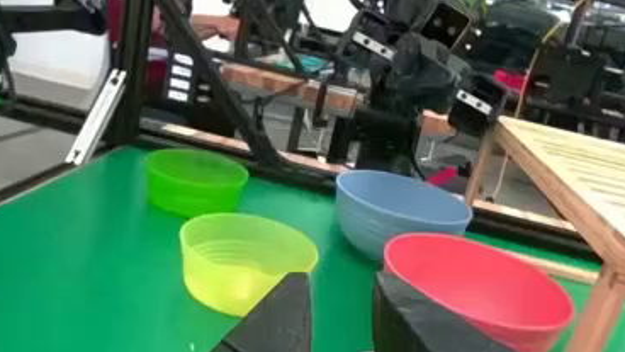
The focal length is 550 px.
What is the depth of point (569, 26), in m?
3.717
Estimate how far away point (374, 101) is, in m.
0.712
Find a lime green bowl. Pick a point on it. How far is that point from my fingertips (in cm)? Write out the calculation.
Where the fingertips would meet: at (355, 305), depth ≈ 10.9 cm
Lime green bowl: at (191, 193), depth ≈ 59.1 cm
Forward = object depth - fingertip depth = 59.1 - 10.9 = 48.2 cm
Right of the fingertips ≈ -12.9 cm
Down from the fingertips ≈ -3.7 cm
Distance = sqrt(forward^2 + right^2 + down^2) = sqrt(48.2^2 + (-12.9)^2 + (-3.7)^2) = 50.0 cm
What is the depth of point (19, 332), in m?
0.365
